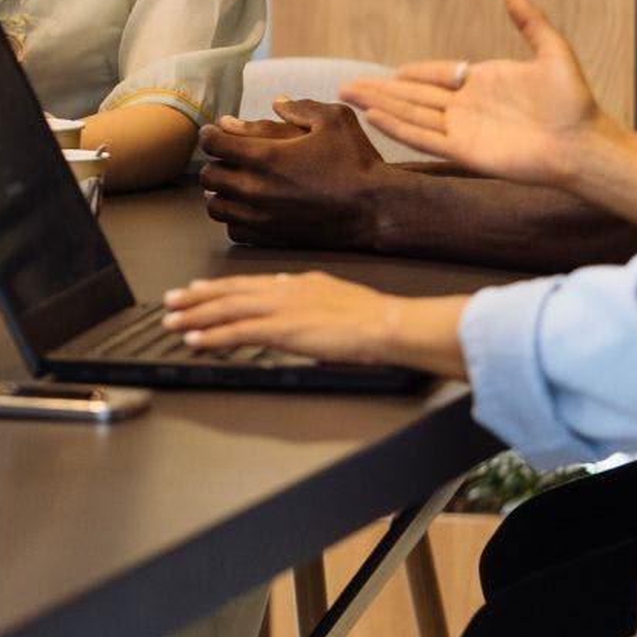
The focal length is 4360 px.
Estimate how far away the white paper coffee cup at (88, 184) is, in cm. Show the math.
Edges: (94, 150), (94, 215)
Real size ≈ 4.6 cm
Size in pixels = 215 - 150 = 65 px
Distance = focal length × real size / size in pixels = 4360 × 4.6 / 65 = 308.6 cm
